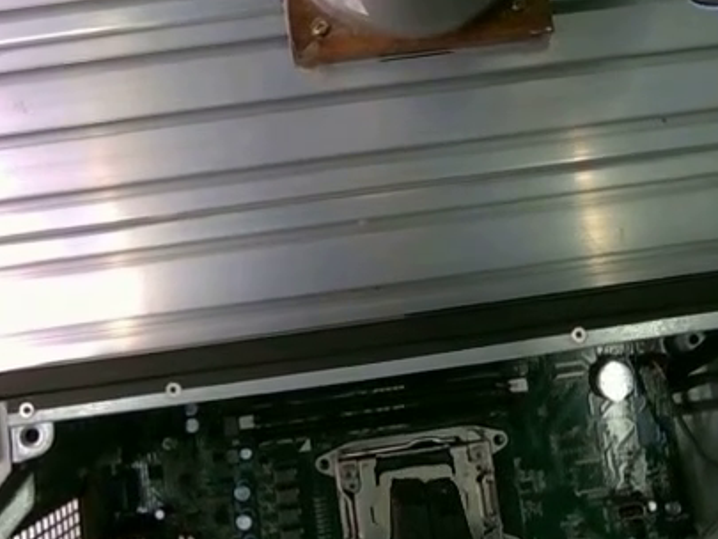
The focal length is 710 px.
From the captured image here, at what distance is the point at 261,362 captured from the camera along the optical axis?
240 millimetres

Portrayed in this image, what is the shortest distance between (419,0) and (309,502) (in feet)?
0.91

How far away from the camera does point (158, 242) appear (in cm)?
42.1

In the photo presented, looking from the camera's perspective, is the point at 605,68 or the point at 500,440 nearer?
the point at 500,440

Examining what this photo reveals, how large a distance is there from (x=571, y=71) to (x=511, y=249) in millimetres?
116

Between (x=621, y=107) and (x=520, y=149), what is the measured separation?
2.67 inches

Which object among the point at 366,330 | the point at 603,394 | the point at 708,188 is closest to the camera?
the point at 366,330

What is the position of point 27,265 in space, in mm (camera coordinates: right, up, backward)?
(-198, 3, -423)

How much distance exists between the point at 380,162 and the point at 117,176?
6.25 inches

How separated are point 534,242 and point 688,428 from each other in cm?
13.3

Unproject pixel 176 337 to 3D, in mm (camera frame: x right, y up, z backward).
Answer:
(-107, -40, -418)

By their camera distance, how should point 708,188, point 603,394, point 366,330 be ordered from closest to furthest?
1. point 366,330
2. point 603,394
3. point 708,188

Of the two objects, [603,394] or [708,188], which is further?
[708,188]

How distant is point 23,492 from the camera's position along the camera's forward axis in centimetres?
25.6

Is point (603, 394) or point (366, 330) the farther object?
point (603, 394)

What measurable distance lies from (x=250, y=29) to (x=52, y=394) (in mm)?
269

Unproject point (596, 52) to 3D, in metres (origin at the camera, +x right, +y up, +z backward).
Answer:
(0.146, 0.133, -0.420)

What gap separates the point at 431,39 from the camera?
0.41 metres

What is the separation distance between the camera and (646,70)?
418 millimetres

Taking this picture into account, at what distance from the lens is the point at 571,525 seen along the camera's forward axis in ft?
1.25

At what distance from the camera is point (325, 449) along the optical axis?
38.5 centimetres

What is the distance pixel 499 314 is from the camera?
23.8 centimetres

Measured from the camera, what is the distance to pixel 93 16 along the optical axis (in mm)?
431
